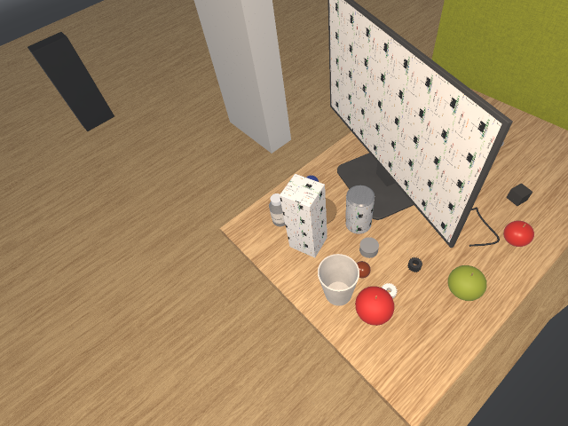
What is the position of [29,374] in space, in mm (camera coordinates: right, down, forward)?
(-1198, 763, 1767)

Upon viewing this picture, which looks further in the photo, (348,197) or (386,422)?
(386,422)

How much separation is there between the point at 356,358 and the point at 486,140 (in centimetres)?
49.0

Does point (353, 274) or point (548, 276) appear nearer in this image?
point (353, 274)

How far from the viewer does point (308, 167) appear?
44.16 inches

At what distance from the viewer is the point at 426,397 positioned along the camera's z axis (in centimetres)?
72.7

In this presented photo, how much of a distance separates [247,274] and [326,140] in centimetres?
106.1

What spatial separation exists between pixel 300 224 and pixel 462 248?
0.404m

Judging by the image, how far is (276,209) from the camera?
3.120 feet

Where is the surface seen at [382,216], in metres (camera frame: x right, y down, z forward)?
(0.255, 0.008, 0.975)

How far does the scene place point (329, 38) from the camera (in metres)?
0.982

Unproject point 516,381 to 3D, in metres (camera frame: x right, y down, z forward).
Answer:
(0.777, 0.563, 1.256)

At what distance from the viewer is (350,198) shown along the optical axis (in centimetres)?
88.1

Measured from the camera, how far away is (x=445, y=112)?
2.181ft

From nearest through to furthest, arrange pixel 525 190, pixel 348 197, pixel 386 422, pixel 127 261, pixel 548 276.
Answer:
pixel 348 197, pixel 525 190, pixel 386 422, pixel 548 276, pixel 127 261

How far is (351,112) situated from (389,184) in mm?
224

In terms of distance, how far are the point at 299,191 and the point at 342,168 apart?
33.6 cm

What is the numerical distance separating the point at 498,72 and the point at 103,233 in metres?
2.106

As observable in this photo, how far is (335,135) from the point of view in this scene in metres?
2.488

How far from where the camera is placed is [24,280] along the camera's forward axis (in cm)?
209.2

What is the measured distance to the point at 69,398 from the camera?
1.680 meters

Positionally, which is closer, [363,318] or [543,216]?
[363,318]

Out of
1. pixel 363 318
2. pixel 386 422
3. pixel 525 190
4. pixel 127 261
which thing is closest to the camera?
pixel 363 318
